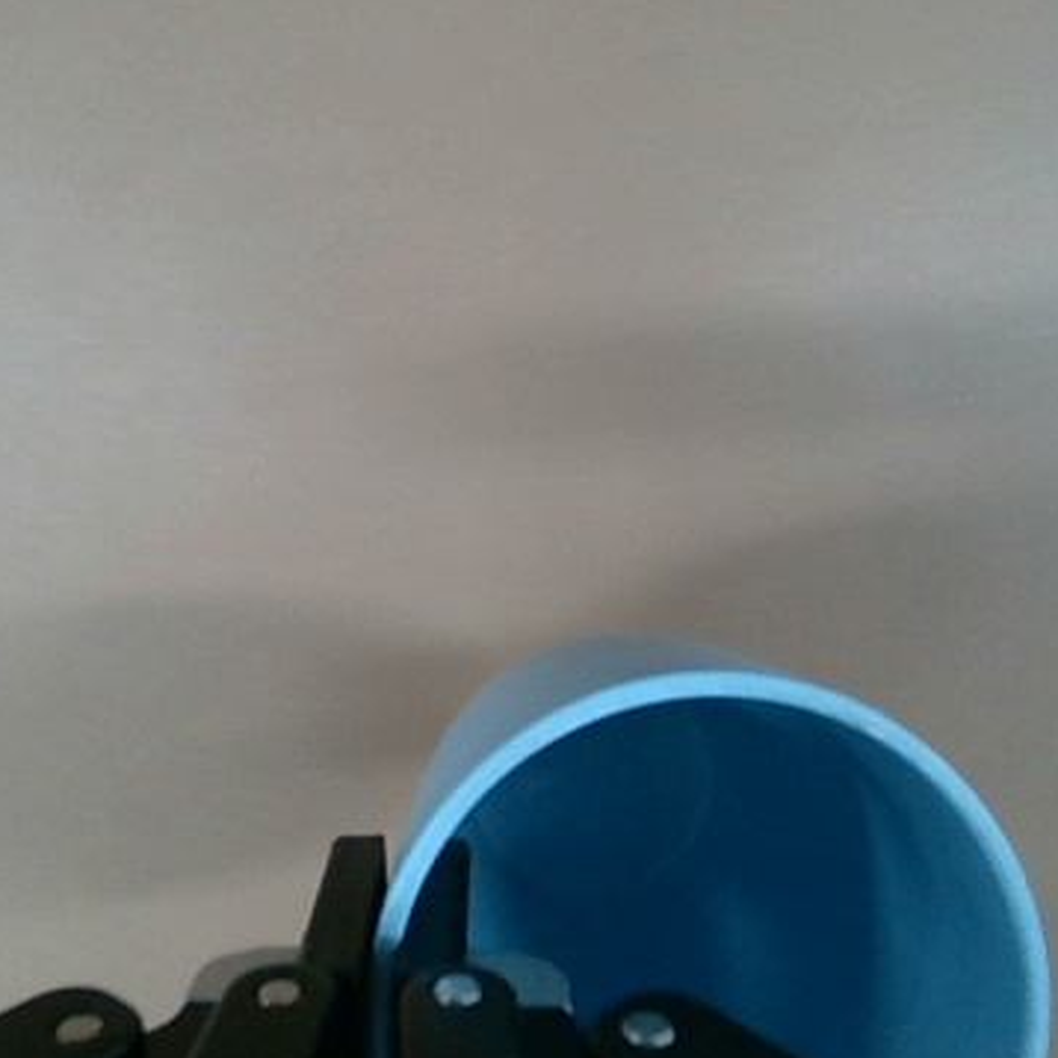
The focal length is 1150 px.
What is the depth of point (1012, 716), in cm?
30.5
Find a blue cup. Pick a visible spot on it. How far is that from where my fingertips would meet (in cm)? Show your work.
Where the fingertips would meet: at (395, 951), depth ≈ 16.4 cm
Blue cup: at (684, 817), depth ≈ 23.8 cm
Ahead = object depth − fingertip depth = 23.8 − 16.4 = 7.4 cm
Right of the fingertips ≈ 5.5 cm
Down from the fingertips ≈ 0.0 cm
Straight-line distance = √(ahead² + right² + down²) = √(7.4² + 5.5² + 0.0²) = 9.2 cm
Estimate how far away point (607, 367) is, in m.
0.286
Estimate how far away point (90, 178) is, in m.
0.271
